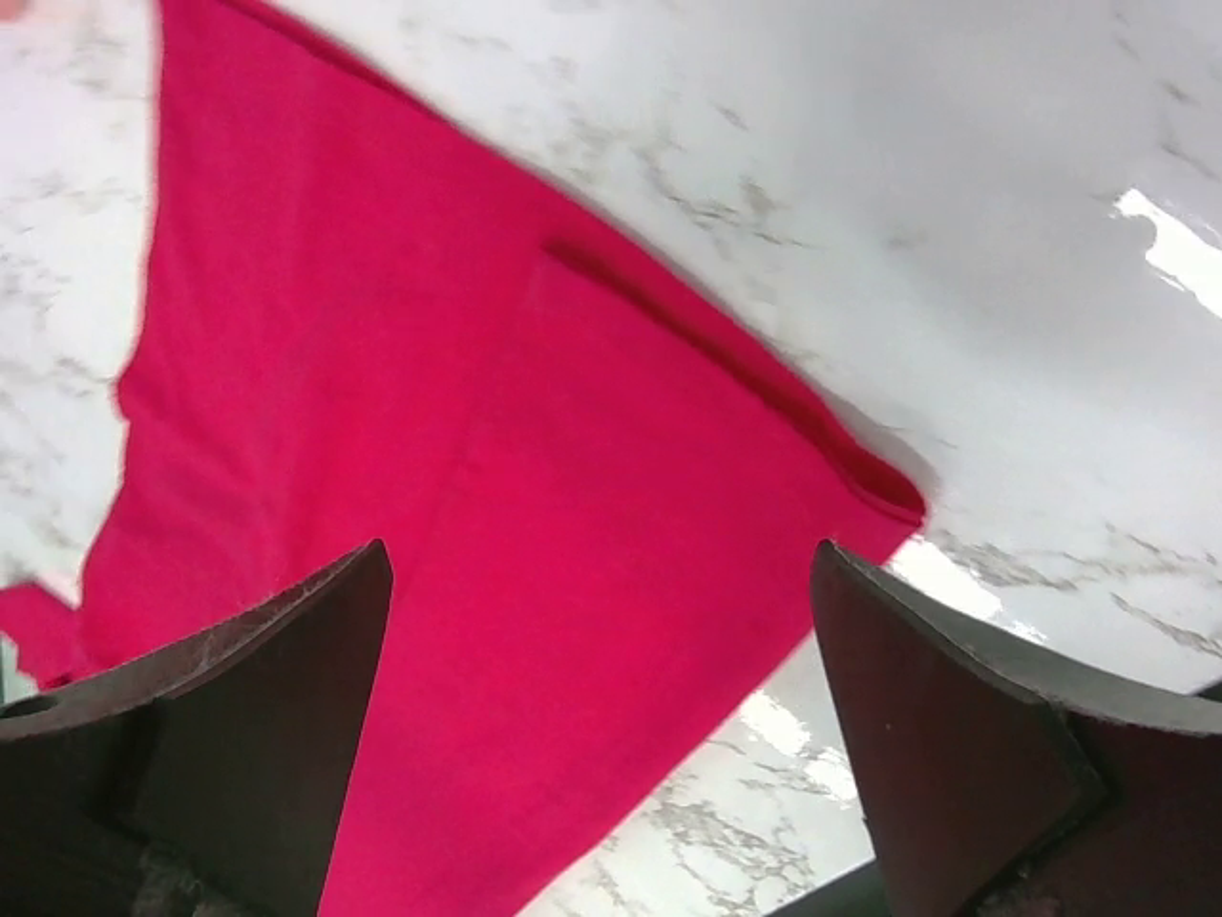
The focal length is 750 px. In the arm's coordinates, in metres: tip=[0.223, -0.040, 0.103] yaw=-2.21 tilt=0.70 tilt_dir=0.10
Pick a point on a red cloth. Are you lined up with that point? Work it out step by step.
Red cloth: pixel (401, 344)
Going straight down, the gripper lands at: (750, 432)
Offset right in the picture ≈ -0.135 m
Offset up in the picture ≈ 0.013 m
Picture right, in the arm's axes = (cos(yaw), sin(yaw)) = (cos(-2.21), sin(-2.21)) = (-0.597, -0.803)
Picture up, in the arm's axes = (-sin(yaw), cos(yaw)) = (0.803, -0.597)
Move = offset right * picture right + offset up * picture up = -0.135 * (-0.597, -0.803) + 0.013 * (0.803, -0.597) = (0.091, 0.101) m
Goal = tip + move = (0.223, -0.040) + (0.091, 0.101) = (0.314, 0.061) m
Length of the move = sqrt(0.091^2 + 0.101^2) = 0.136 m
Lined up (within 0.02 m)? 0.136 >= 0.02, so no
